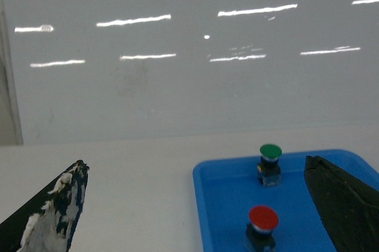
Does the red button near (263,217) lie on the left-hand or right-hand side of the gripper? Looks like right.
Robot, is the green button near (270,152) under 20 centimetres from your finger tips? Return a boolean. false
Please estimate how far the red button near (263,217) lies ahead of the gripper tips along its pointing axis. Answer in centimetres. I'd say 14.9 centimetres.
